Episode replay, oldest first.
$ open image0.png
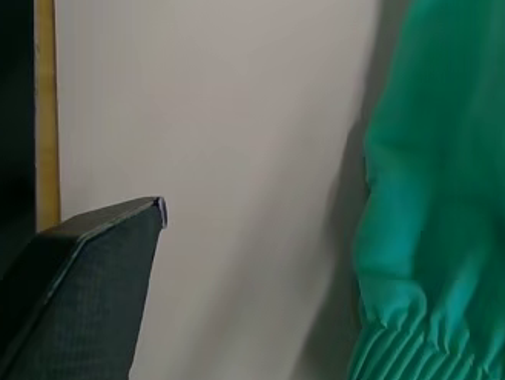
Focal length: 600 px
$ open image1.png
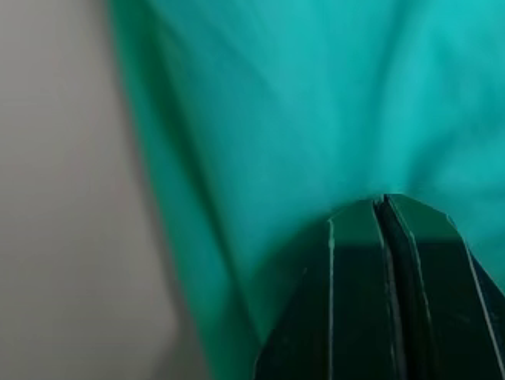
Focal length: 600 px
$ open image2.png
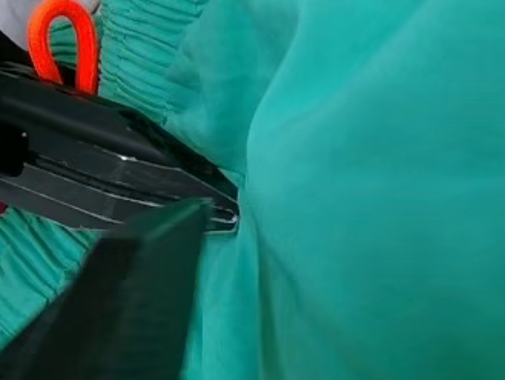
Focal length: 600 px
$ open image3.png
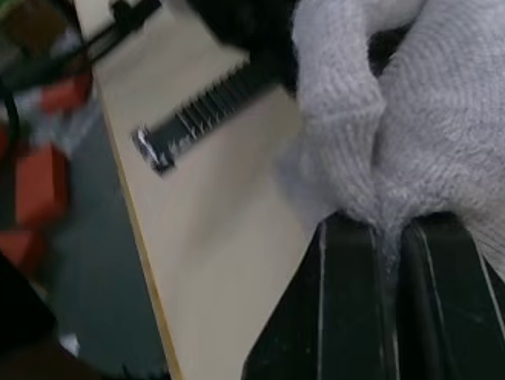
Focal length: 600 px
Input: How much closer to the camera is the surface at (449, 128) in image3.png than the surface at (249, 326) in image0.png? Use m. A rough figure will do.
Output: 0.06
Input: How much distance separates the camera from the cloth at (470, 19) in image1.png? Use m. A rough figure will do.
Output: 0.10
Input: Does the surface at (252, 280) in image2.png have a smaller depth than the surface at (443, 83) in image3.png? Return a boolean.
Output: False
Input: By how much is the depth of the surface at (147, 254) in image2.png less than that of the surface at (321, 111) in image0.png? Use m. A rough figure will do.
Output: 0.08
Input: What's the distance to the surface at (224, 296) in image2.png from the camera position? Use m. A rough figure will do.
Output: 0.12
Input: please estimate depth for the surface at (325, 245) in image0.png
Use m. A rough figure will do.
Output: 0.15
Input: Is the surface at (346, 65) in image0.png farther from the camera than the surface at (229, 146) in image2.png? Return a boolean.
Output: True
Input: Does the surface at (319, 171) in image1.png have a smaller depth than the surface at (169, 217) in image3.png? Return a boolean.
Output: True
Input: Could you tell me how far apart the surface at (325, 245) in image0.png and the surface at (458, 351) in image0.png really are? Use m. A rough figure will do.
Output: 0.04
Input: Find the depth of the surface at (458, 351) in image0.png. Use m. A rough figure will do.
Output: 0.12
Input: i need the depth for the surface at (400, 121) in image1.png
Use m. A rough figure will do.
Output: 0.10
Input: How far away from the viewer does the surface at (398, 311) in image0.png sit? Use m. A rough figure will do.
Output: 0.13
